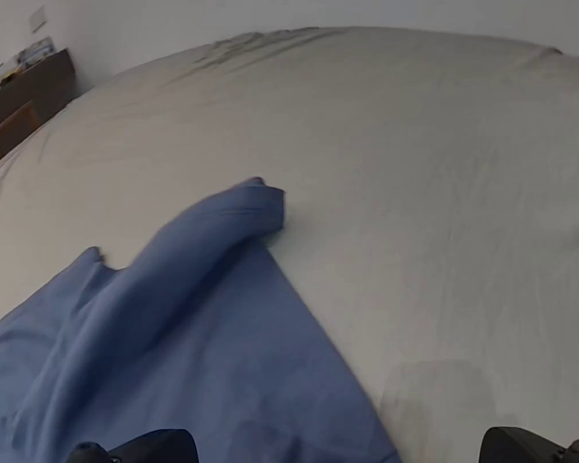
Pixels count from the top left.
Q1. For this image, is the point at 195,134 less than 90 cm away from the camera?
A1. Yes.

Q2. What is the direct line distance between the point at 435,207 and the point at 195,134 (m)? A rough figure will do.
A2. About 0.30 m.

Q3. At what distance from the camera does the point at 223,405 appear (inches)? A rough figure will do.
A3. About 6 in.

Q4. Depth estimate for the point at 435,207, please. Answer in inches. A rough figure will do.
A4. About 8 in.

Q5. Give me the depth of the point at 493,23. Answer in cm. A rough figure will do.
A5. About 68 cm.

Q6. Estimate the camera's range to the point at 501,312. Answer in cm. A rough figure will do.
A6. About 14 cm.

